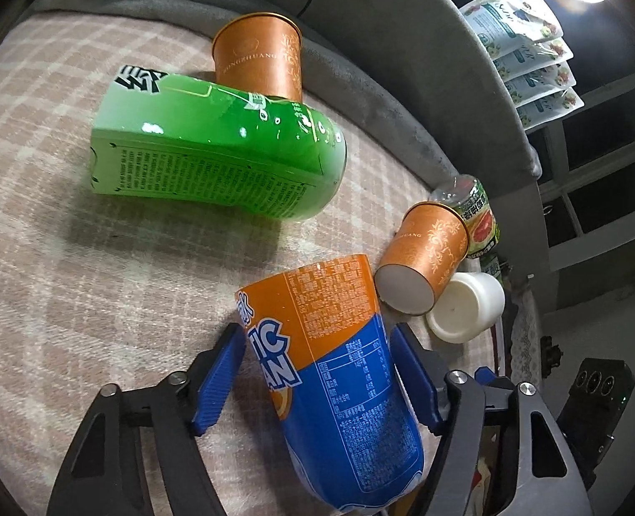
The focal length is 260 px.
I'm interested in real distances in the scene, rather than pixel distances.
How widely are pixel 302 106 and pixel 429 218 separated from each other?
142 mm

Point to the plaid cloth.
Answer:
[94,274]

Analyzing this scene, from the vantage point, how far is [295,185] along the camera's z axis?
112 millimetres

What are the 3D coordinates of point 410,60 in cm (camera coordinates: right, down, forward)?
(10.9, -23.3, 22.2)

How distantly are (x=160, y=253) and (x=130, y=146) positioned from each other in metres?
0.06

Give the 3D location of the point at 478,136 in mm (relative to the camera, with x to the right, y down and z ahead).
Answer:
(249, -189, 309)

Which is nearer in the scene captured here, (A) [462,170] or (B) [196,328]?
(B) [196,328]

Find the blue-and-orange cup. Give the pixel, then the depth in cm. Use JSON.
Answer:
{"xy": [332, 383], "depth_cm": 8.5}

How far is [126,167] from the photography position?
0.07m

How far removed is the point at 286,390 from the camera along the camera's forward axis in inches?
3.54

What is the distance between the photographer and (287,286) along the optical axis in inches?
3.56

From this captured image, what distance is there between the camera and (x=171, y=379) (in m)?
0.07

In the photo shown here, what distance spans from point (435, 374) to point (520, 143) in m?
0.44

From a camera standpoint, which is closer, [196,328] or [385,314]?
[196,328]

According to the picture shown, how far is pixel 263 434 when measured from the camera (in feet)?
0.36

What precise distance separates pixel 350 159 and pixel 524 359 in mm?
1178

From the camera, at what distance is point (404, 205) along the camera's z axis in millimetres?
286

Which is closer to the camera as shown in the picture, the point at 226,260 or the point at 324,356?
the point at 324,356

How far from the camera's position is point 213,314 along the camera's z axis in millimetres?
117
